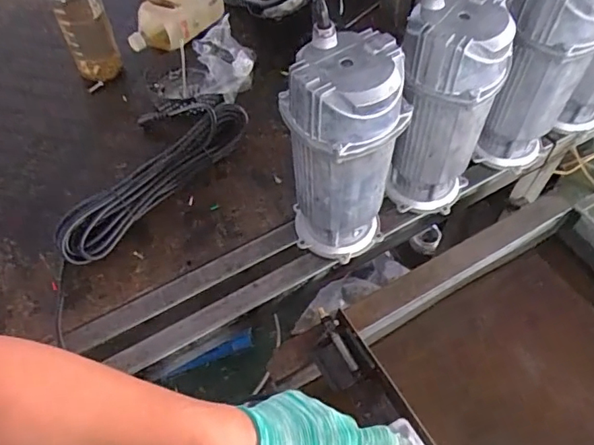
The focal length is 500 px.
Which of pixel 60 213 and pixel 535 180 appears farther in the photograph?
pixel 535 180

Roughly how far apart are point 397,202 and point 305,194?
0.649 feet

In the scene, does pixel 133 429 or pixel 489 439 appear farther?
pixel 489 439

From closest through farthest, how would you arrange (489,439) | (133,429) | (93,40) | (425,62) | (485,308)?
(133,429)
(425,62)
(489,439)
(485,308)
(93,40)

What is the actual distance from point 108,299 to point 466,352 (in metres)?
0.545

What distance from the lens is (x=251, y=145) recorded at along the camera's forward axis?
2.859 feet

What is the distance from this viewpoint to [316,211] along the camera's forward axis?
671 millimetres

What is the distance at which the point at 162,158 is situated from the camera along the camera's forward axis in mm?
798

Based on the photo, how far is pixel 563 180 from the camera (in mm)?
1799

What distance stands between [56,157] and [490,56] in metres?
0.745

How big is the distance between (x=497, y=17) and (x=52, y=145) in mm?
773

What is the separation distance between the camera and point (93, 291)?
0.730 m

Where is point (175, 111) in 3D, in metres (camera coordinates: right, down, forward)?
(-0.215, -0.196, 0.910)

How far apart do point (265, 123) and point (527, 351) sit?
574 mm

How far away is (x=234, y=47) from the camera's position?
0.958m

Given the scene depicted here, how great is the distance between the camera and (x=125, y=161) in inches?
34.83

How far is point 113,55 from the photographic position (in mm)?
990

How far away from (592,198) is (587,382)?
1062 millimetres

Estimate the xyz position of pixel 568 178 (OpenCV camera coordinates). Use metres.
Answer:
(0.993, -0.157, 1.811)

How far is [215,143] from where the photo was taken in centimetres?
84.9

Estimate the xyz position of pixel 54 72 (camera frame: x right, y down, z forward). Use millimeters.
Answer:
(-497, -306, 1064)

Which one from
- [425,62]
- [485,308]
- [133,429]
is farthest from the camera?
[485,308]

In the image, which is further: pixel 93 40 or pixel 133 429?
pixel 93 40
